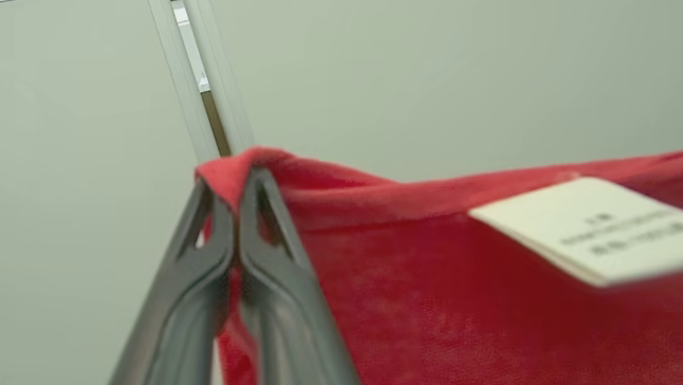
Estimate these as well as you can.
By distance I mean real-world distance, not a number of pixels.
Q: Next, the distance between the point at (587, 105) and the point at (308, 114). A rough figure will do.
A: 0.50 metres.
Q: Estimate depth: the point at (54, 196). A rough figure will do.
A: 0.61 metres.
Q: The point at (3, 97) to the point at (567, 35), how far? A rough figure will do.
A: 0.94 metres.
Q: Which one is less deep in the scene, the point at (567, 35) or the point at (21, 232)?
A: The point at (21, 232).
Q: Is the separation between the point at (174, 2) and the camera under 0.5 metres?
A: No.
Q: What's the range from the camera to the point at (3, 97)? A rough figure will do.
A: 0.61 metres.
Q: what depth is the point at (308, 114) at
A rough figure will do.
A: 0.78 metres.
